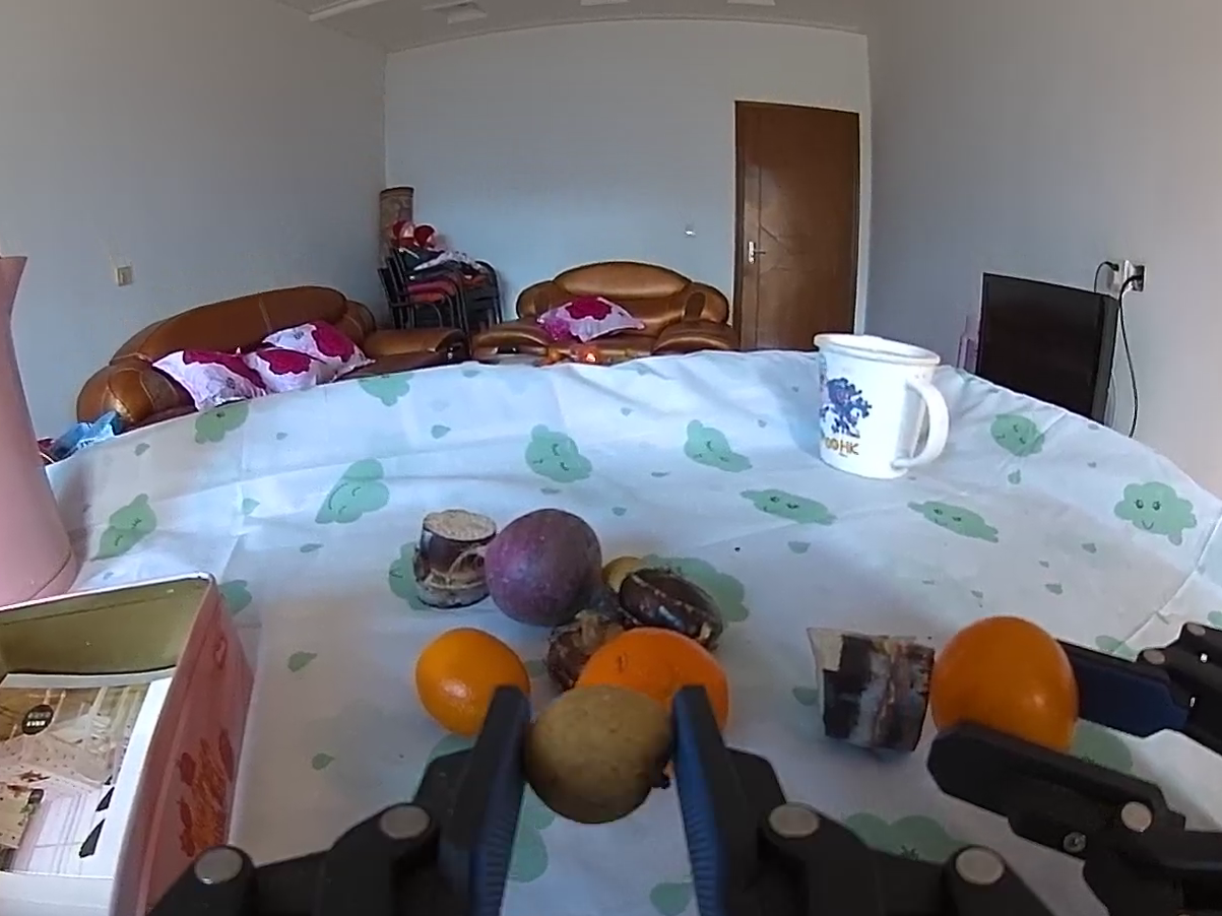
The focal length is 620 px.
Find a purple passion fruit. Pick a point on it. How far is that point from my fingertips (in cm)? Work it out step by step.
Where the fingertips would meet: at (598, 709), depth ≈ 13.1 cm
Purple passion fruit: at (543, 563), depth ≈ 24.1 cm
Forward = object depth − fingertip depth = 24.1 − 13.1 = 11.0 cm
Right of the fingertips ≈ -2.1 cm
Down from the fingertips ≈ -2.9 cm
Distance = √(forward² + right² + down²) = √(11.0² + (-2.1)² + (-2.9)²) = 11.6 cm
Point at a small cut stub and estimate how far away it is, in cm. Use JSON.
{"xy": [455, 554], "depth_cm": 26.7}
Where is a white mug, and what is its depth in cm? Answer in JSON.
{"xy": [872, 405], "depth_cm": 40.5}
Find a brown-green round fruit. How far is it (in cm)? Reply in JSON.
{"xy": [599, 753], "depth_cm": 10.0}
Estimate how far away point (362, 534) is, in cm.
34.7
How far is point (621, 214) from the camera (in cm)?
387.7
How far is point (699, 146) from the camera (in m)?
3.596
